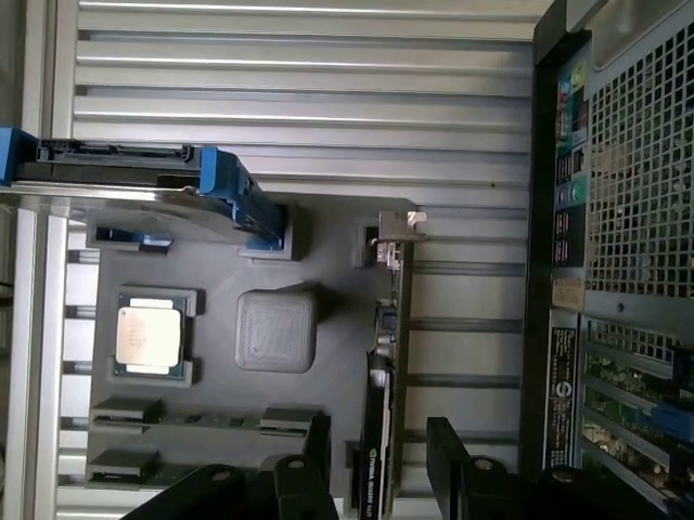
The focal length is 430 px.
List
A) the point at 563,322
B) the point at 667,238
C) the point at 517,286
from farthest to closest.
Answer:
the point at 517,286 → the point at 563,322 → the point at 667,238

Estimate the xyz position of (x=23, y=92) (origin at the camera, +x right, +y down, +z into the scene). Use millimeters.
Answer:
(-233, -125, 305)

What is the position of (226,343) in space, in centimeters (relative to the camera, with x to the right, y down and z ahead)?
(-8.3, 5.5, 29.5)

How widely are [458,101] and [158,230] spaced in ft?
0.723

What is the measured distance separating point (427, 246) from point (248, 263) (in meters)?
0.126

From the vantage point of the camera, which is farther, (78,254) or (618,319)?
(78,254)

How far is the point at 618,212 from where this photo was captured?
0.214m

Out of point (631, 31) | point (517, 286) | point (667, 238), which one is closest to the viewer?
point (667, 238)

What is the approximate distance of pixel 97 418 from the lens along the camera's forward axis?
0.889ft

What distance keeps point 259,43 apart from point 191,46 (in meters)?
0.050

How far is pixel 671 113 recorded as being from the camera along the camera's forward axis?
17.8cm

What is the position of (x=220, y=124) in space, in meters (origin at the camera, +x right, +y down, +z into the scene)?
(-0.090, -0.102, 0.306)

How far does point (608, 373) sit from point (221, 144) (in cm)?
29.4

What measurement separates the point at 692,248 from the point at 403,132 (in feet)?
0.624

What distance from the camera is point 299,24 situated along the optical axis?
1.002 feet

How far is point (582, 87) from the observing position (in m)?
0.250

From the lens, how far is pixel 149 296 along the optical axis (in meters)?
0.286

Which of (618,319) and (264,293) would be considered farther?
(618,319)

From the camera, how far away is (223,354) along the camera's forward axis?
0.295 m

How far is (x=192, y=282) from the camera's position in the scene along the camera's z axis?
297 mm

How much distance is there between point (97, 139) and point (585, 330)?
363 mm

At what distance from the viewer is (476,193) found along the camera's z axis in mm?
303

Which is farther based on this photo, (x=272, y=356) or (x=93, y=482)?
(x=93, y=482)
